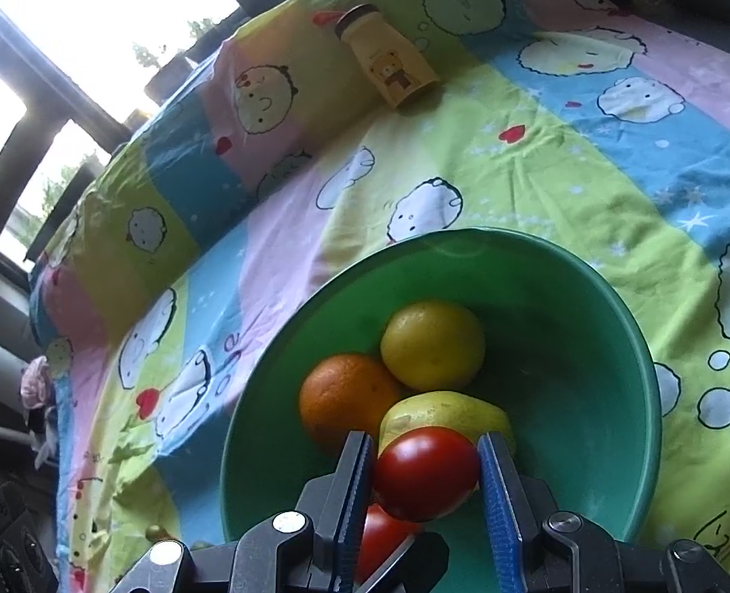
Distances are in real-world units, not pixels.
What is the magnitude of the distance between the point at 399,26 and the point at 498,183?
311mm

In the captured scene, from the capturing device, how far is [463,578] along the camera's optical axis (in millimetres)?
166

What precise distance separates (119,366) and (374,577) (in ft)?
2.035

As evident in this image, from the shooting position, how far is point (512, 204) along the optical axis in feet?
0.952

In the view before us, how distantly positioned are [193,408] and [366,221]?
23.8cm

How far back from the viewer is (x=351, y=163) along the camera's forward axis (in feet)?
1.499

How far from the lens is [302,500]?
0.289 ft

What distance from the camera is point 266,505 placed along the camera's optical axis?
0.199m

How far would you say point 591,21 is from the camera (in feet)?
1.361

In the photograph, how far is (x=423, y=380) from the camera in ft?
0.696

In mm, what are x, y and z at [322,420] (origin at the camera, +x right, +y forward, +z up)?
(-23, 211, -63)

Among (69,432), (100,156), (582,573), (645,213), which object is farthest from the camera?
(100,156)

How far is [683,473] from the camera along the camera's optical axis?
13.5cm

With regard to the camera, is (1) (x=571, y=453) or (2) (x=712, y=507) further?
(1) (x=571, y=453)

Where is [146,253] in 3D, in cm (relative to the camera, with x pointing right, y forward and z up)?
(-36.1, 62.2, 7.6)

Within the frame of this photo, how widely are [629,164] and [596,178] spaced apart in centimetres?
3.1

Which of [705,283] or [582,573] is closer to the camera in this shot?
[582,573]

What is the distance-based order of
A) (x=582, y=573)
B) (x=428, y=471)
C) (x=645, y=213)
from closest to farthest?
(x=582, y=573), (x=428, y=471), (x=645, y=213)

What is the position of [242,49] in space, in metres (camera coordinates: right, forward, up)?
(-0.174, 0.479, 0.333)

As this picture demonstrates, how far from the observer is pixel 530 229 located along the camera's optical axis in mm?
268

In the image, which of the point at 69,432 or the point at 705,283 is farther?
the point at 69,432

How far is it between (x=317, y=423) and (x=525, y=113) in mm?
325

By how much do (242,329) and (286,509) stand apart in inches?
8.83
